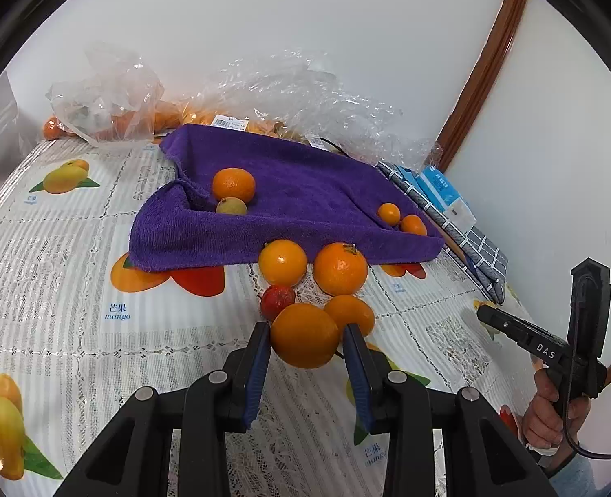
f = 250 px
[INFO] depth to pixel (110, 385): 8.2 centimeters
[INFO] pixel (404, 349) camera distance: 18.1 centimeters
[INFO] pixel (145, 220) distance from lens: 13.8 centimeters
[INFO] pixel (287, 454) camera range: 9.3 centimeters
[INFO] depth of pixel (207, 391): 6.3 centimeters
